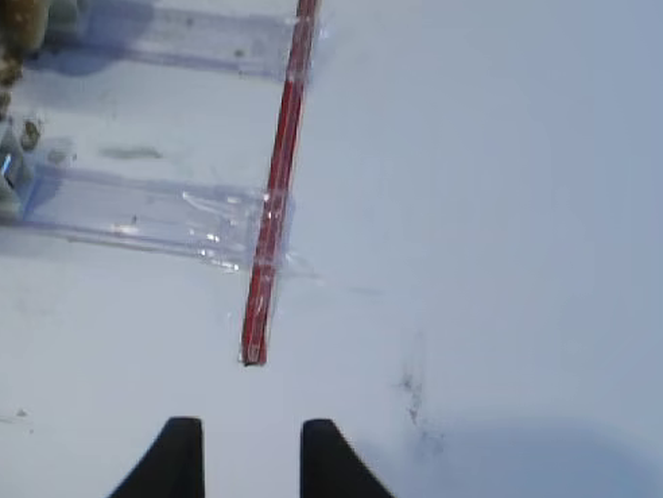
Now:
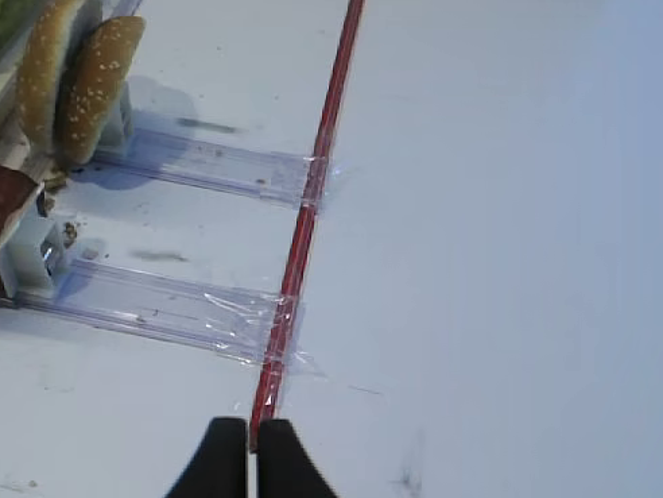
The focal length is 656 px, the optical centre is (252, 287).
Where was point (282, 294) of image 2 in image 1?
[269, 189]
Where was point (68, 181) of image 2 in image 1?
[22, 70]
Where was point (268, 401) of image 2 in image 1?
[260, 309]
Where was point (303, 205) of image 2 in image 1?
[288, 79]
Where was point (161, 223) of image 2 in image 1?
[130, 114]
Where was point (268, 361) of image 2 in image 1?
[258, 265]
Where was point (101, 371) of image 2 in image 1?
[81, 289]
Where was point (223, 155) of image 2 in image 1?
[194, 24]
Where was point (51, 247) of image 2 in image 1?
[9, 154]
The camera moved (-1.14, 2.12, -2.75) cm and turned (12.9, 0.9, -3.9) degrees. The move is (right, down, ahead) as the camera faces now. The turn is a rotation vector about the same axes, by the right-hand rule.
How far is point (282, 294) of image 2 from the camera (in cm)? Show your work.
Match in image 1: (269, 189)
Lens distortion: small
With the camera's turn undone = (269, 189) rotated by (-12.9, -0.9, 3.9) degrees = (260, 338)
Parallax in y = 338 - 294 = 44 px
Pixels from centre = 338 - 287 = 51 px
Depth = (focal length · move down - pixels from centre · move ahead) / parallax = (656 · 2.12 - 51 · (-2.75)) / 44 = (1390.72 - (-140.25)) / 44 = 1530.97 / 44 = 34.8 cm
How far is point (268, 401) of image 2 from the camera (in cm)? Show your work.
Match in image 1: (260, 309)
Lens distortion: small
With the camera's turn undone = (260, 309) rotated by (-12.9, -0.9, 3.9) degrees = (243, 461)
Parallax in y = 461 - 401 = 60 px
Pixels from centre = 461 - 287 = 174 px
Depth = (focal length · move down - pixels from centre · move ahead) / parallax = (656 · 2.12 - 174 · (-2.75)) / 60 = (1390.72 - (-478.5)) / 60 = 1869.22 / 60 = 31.2 cm
